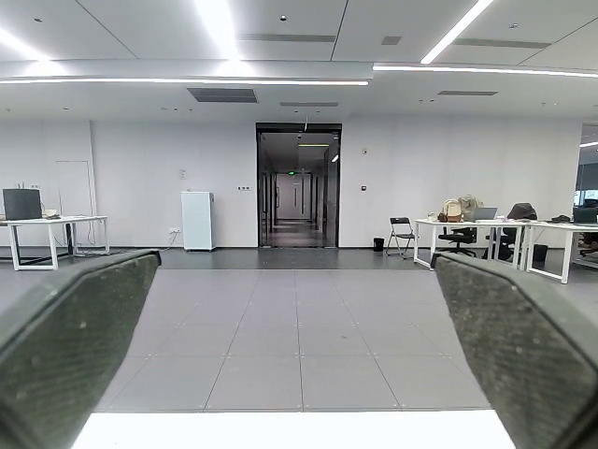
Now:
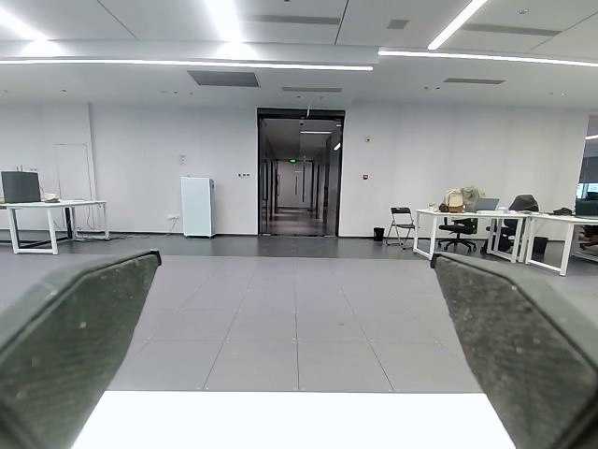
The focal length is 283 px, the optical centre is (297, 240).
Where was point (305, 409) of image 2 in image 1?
[313, 431]
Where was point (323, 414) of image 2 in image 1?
[332, 436]
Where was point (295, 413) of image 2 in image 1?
[304, 436]
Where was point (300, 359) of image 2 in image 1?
[303, 374]
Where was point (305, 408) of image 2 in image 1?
[313, 430]
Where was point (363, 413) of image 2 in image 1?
[372, 434]
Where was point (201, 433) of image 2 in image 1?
out of view
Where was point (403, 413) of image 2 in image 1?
[412, 434]
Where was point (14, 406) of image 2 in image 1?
on the gripper
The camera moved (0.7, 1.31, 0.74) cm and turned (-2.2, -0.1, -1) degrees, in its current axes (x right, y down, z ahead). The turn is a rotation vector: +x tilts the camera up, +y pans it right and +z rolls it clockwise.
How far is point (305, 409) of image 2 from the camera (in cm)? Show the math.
Match in image 1: (313, 431)
Lens distortion: small
Without the rotation = (313, 431) rotated by (2.2, 0.1, 1) degrees = (310, 416)
Disparity in y = 416 - 409 = 7 px, too small to triangulate
Estimated depth ~ 36.6 cm
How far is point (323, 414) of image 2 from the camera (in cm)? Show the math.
Match in image 1: (332, 436)
Lens distortion: small
Without the rotation = (332, 436) rotated by (2.2, 0.1, 1) degrees = (328, 421)
Disparity in y = 421 - 414 = 7 px, too small to triangulate
Estimated depth ~ 35.8 cm
